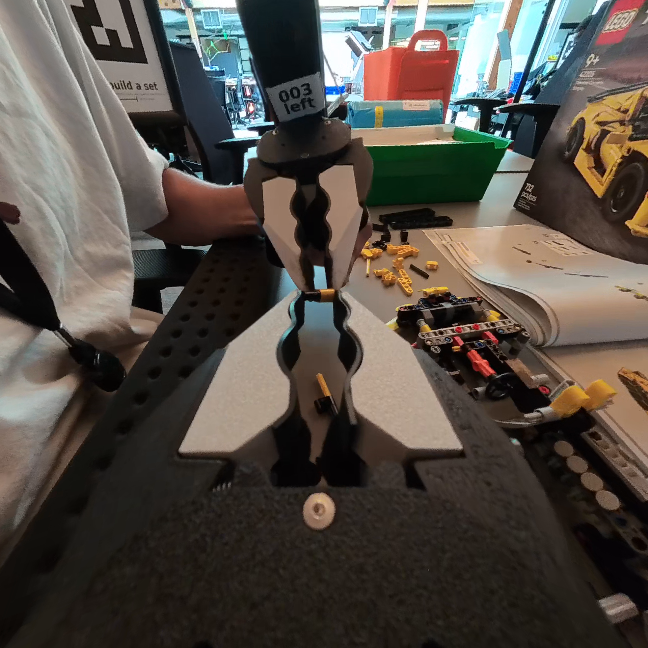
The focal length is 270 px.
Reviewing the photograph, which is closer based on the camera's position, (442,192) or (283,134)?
(283,134)

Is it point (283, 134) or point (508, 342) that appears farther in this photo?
point (508, 342)

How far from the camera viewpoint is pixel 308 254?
24.0 cm

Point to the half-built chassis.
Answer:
[469, 340]

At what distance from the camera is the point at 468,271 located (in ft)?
1.120

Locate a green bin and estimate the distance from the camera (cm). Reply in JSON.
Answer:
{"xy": [434, 168], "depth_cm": 48.7}

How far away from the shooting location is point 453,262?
0.367 meters

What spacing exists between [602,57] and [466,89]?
528.7 cm

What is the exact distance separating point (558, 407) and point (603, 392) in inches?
0.85

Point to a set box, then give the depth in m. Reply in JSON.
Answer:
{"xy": [596, 140], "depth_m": 0.370}

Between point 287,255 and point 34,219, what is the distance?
0.168 m

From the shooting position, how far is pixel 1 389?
0.472 ft

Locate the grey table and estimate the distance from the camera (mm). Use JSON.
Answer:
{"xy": [491, 217], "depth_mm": 484}

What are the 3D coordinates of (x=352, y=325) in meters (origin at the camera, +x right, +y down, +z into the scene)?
(0.011, 0.001, 0.107)

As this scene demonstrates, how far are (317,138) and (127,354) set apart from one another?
24.0cm

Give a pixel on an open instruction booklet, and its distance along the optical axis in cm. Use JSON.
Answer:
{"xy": [547, 280], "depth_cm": 29.0}

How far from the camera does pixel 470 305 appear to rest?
25.1 cm

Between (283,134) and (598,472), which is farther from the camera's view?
(283,134)

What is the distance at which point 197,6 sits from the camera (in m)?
4.306

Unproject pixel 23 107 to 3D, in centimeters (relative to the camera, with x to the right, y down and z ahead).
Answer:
(-18.9, -13.7, 17.1)

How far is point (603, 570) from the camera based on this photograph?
0.127 m

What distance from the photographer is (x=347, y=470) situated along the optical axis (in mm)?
169
